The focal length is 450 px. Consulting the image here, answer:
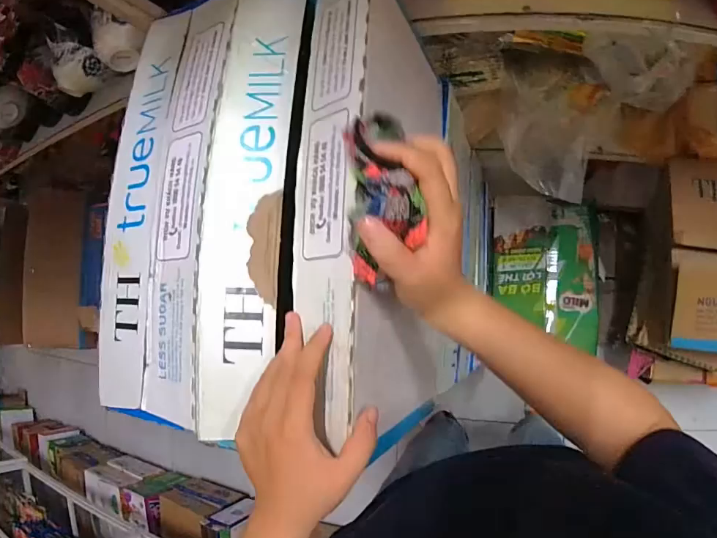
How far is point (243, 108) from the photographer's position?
0.34 metres

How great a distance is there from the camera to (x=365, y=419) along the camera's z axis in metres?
0.27

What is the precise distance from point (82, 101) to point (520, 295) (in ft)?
3.33

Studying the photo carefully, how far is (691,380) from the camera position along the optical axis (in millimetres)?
734

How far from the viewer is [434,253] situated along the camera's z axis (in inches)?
10.57

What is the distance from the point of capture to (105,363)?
14.31 inches

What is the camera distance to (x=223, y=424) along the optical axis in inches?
12.38

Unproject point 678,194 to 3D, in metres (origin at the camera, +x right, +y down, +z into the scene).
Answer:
(0.507, -0.136, 0.584)

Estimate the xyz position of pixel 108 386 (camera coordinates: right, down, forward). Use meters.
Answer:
(-0.232, 0.101, 0.358)

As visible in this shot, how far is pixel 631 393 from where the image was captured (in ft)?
0.90

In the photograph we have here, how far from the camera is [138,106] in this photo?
387 millimetres

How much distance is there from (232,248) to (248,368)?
0.09 m

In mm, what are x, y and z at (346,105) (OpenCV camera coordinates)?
(-10, -114, 300)

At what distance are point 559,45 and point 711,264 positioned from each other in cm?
44.7

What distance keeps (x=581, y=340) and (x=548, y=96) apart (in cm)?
55.2

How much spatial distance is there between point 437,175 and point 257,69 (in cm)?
19.2

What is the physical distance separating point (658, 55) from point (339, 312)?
0.68 meters

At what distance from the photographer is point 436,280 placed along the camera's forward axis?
0.887 feet
